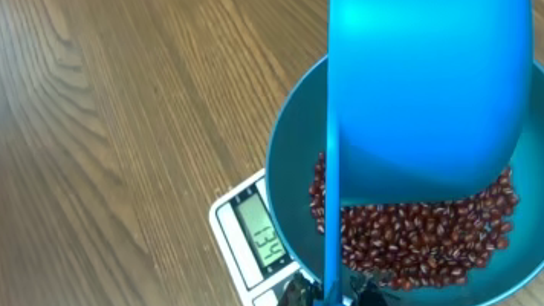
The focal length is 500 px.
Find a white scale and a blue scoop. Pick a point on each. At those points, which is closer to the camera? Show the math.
White scale: pixel (262, 265), depth ≈ 34.6 cm
Blue scoop: pixel (431, 5), depth ≈ 9.7 cm
Comparison: 9.7 < 34.6
Closer to the camera: blue scoop
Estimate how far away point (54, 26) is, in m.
0.519
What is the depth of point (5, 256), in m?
0.412
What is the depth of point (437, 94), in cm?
9.9
